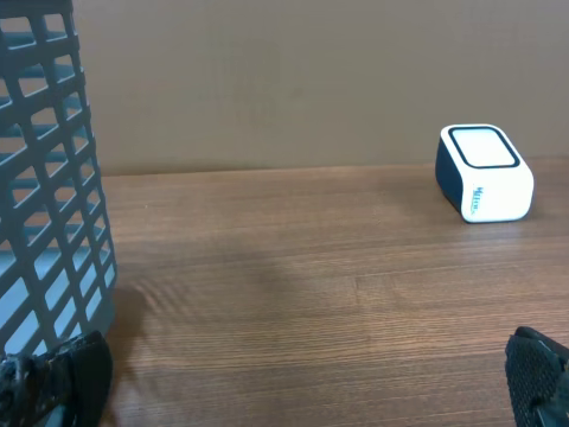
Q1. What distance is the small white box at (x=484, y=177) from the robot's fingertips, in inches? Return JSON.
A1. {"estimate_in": 16.4}

